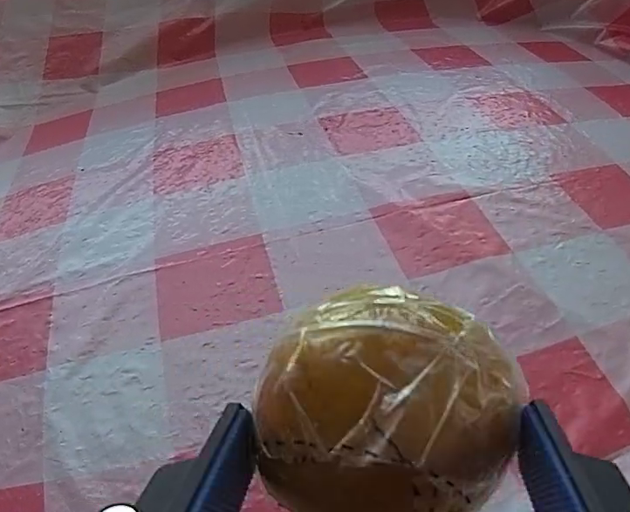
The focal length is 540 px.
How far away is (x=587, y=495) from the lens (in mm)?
74

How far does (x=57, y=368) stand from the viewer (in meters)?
0.219

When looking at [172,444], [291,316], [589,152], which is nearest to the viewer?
[172,444]

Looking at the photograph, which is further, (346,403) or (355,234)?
(355,234)

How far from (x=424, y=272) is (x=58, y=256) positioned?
19.8 centimetres

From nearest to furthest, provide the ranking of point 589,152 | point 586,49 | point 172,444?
point 172,444 < point 589,152 < point 586,49

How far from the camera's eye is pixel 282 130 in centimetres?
35.4

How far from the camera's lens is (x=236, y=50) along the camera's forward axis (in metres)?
0.488

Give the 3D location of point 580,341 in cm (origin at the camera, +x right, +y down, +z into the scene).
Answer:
(11.1, 3.6, 20.5)

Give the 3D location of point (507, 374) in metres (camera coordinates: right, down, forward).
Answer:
(0.041, 0.025, 0.107)

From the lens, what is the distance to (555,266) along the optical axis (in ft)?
0.789

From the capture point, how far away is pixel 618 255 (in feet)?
0.795

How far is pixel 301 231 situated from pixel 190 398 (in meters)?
0.106

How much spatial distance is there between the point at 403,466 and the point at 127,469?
13.2 centimetres

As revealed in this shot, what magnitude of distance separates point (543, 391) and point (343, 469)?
0.418 ft

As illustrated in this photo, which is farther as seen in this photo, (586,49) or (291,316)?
(586,49)

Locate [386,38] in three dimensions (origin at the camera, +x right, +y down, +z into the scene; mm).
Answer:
(65, -211, 488)

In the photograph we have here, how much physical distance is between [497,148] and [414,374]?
0.259m

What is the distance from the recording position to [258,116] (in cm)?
37.4

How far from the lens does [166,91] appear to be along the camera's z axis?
42.8 centimetres

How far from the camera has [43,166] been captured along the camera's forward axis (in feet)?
1.173

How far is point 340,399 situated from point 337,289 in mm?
142

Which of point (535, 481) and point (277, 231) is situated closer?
point (535, 481)
